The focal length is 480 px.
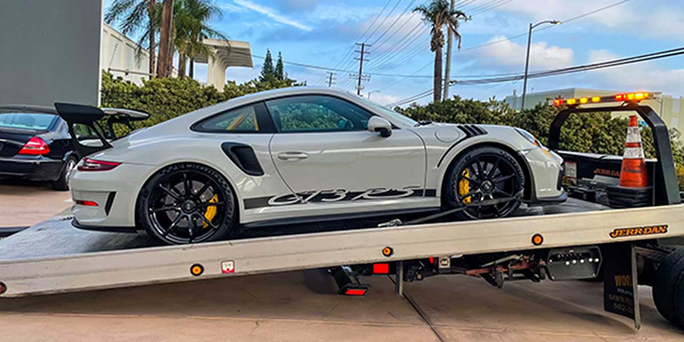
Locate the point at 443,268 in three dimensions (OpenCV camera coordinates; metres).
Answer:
(0.80, 0.77, 3.79)

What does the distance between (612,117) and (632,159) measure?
19447 millimetres

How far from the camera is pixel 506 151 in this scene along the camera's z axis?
390cm

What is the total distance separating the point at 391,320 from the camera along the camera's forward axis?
389 cm

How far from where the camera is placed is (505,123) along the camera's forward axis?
18.1 m

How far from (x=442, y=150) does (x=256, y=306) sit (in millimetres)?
2037

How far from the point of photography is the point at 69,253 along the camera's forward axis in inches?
136

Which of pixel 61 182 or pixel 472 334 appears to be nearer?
pixel 472 334

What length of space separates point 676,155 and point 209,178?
2006cm

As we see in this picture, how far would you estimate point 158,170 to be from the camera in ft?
11.2

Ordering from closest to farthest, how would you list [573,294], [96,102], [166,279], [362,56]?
[166,279], [573,294], [96,102], [362,56]

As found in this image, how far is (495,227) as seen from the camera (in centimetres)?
347

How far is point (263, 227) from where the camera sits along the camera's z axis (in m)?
3.54

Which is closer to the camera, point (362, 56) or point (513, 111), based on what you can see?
point (513, 111)

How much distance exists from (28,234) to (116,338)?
142cm

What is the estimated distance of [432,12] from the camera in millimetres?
24016

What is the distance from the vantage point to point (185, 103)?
15.9 m

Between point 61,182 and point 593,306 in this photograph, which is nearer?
point 593,306

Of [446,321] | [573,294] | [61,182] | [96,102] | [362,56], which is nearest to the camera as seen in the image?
[446,321]

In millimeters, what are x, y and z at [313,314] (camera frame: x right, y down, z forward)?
(-237, 1183, 3959)

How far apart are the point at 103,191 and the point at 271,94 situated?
1.43 m

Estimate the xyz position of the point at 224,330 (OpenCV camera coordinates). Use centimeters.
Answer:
(-86, 117, 353)

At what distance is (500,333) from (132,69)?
26.8 m
